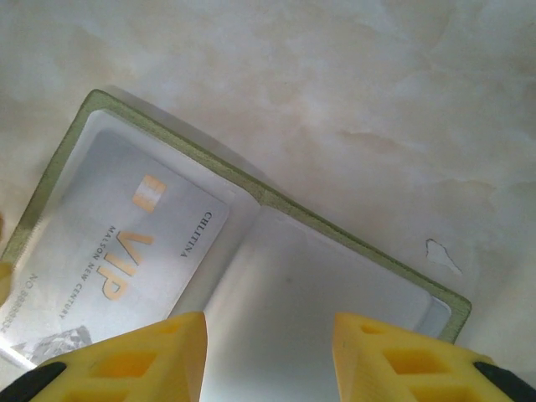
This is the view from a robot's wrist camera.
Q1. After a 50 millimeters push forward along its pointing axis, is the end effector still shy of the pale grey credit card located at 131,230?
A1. No.

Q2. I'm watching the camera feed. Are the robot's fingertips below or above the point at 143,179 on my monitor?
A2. Below.

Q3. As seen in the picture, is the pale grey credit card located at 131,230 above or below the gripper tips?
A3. Above.

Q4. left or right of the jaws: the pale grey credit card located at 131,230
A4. Left.

